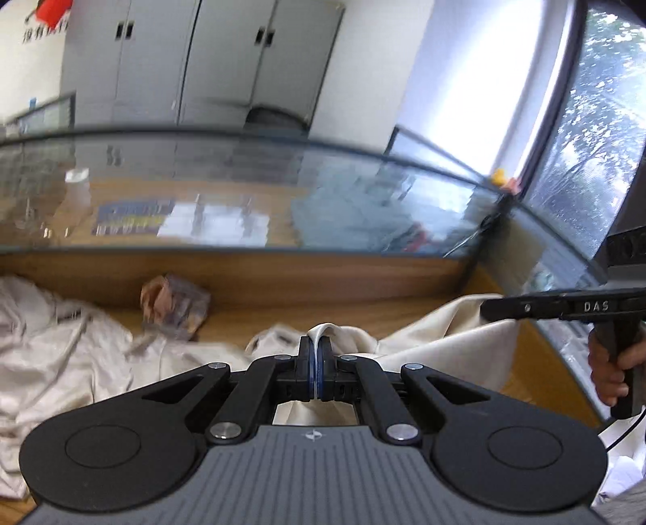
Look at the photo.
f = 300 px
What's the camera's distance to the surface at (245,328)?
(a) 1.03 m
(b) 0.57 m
b

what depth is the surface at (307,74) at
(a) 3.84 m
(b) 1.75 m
b

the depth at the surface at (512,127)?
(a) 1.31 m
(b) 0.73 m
a

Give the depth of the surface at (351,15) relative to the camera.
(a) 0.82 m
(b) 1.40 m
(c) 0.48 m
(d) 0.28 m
b

